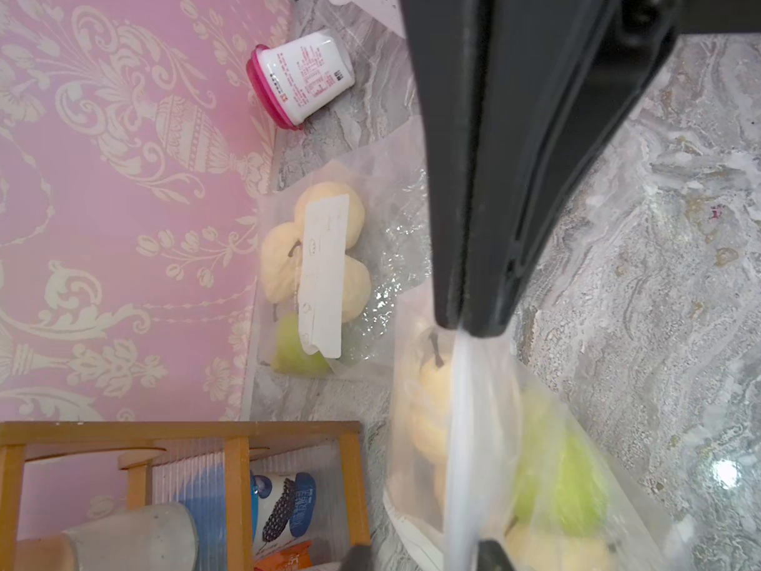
[INFO] forward reach from fingertips to the green pear at 290,349: 31.2 centimetres
[INFO] the green pear at 290,349 lateral position vs fingertips: Left by 13.9 centimetres
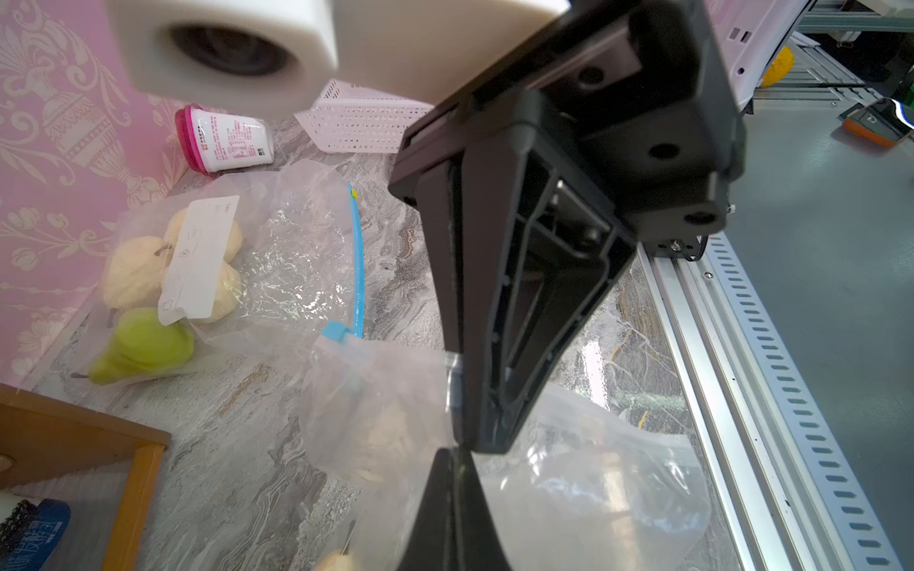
[INFO] forward reach from fingertips to the bag at 283,284: 31.0 centimetres
[INFO] the pear at 150,348 lateral position vs fingertips: Left by 29.2 centimetres
